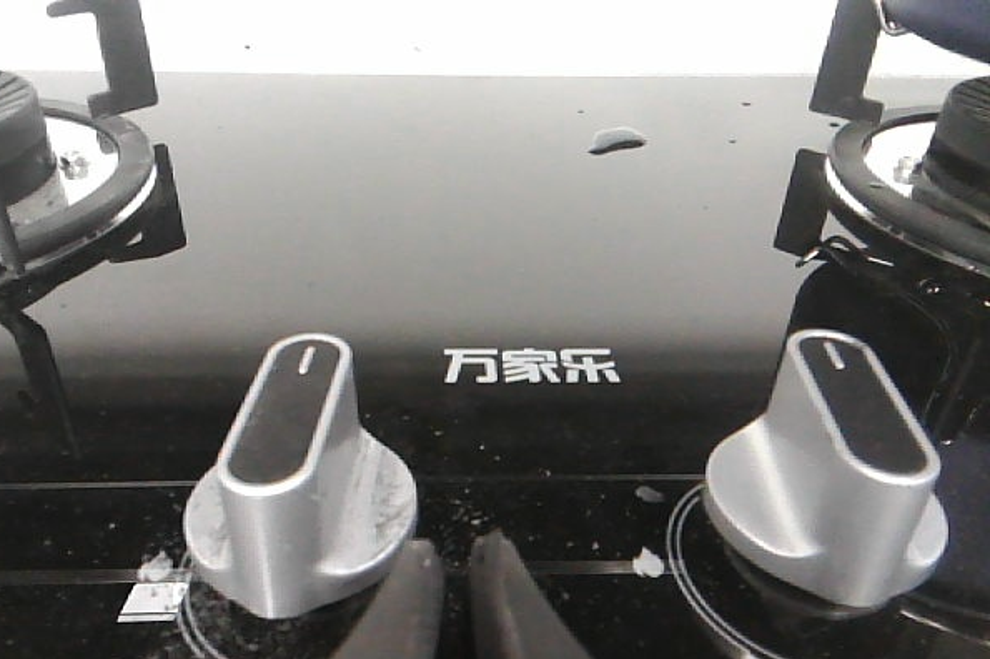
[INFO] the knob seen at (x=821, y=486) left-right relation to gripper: Right.
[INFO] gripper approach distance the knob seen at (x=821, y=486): 1 inch.
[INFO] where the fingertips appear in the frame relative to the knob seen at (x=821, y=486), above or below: Below.
